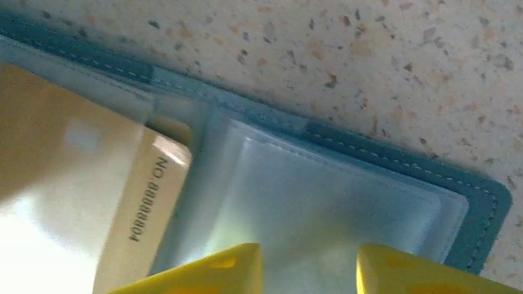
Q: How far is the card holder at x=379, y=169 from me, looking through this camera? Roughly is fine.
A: 4 in
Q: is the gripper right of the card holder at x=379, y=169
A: no
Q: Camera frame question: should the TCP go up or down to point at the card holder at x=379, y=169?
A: up
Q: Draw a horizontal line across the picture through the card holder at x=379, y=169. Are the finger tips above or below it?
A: below
